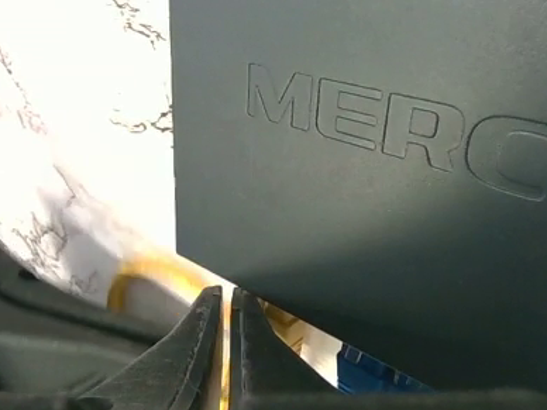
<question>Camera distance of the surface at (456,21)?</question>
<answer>The depth is 0.08 metres.</answer>
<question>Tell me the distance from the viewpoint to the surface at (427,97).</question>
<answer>The camera is 0.09 metres from the surface at (427,97).</answer>
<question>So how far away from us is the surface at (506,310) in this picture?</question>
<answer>Close to 0.09 metres.</answer>
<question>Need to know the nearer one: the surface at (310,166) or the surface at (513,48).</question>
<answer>Closer: the surface at (513,48)</answer>
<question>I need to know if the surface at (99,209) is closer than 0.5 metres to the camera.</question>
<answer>Yes</answer>
